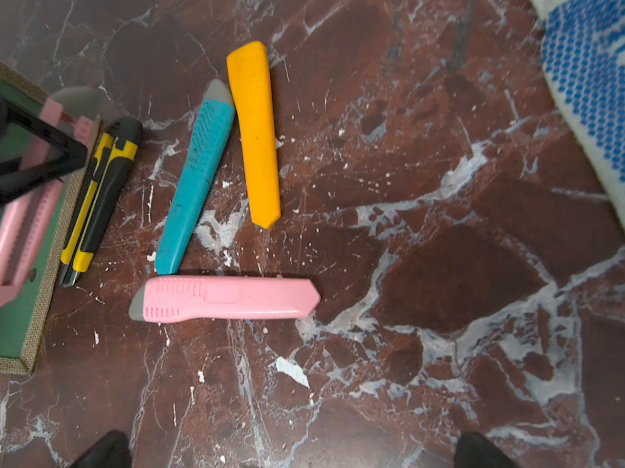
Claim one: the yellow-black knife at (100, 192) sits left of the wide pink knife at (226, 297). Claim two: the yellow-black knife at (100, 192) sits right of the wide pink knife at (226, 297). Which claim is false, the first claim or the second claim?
the second claim
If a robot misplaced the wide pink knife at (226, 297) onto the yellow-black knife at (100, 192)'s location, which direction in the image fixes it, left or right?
right
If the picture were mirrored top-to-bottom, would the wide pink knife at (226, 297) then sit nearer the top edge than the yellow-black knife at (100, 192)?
yes
